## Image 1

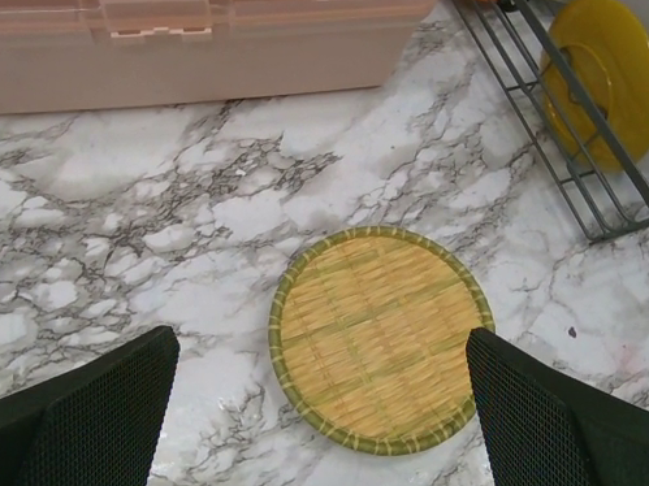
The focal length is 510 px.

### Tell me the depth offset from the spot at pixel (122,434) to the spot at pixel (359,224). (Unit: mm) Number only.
331

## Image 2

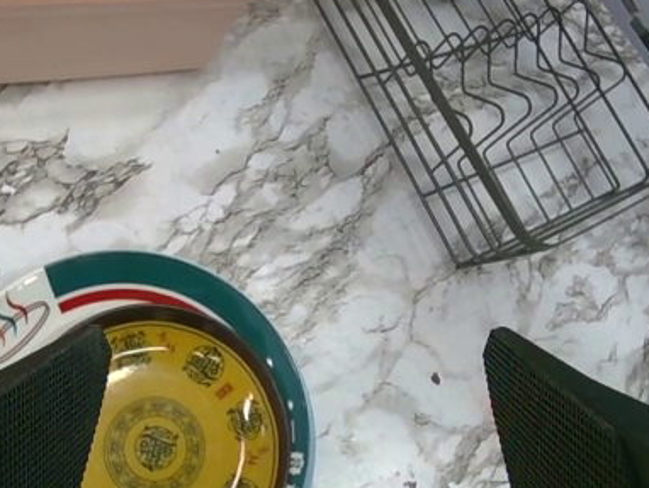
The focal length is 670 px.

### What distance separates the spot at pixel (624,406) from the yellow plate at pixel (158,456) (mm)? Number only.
305

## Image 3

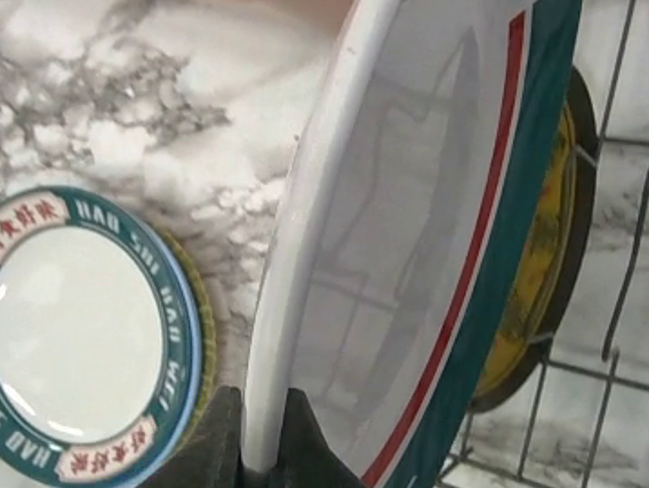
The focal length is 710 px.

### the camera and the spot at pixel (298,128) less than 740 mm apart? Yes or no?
yes

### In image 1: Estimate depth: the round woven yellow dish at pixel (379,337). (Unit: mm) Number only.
397

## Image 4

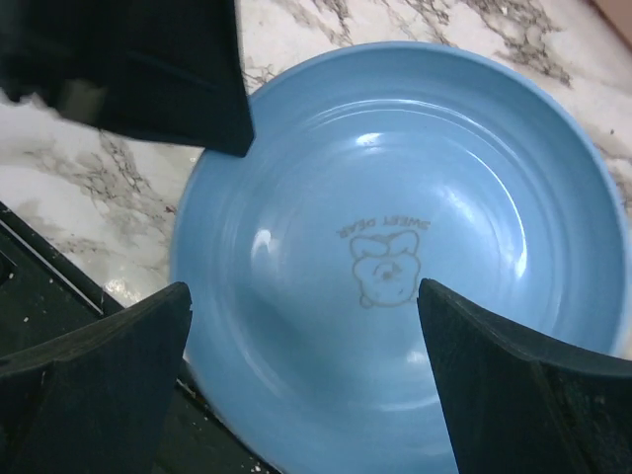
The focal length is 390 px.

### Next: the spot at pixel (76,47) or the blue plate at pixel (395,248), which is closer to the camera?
spot at pixel (76,47)

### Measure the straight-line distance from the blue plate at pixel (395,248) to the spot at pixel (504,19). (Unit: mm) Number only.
280

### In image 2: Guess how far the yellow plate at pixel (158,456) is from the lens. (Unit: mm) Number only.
356

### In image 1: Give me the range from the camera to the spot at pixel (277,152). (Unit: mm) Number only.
461

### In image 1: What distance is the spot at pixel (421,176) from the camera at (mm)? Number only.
472

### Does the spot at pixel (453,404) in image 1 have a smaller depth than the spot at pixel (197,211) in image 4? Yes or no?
no

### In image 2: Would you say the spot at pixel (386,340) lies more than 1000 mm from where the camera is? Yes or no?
no

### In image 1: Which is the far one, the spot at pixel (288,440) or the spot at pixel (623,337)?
spot at pixel (623,337)

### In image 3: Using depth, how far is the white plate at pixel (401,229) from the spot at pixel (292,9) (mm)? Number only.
229

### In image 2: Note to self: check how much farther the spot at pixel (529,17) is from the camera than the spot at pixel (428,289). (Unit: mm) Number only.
162

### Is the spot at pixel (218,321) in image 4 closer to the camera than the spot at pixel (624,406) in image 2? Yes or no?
no

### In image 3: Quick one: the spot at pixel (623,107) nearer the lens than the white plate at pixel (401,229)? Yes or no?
no

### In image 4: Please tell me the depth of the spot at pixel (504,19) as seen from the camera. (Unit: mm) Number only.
342

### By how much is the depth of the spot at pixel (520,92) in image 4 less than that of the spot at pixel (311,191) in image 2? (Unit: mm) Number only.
336

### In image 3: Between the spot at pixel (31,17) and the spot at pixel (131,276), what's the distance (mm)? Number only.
242

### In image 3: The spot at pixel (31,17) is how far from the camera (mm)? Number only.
554

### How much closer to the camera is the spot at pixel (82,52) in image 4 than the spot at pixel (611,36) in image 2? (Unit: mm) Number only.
626

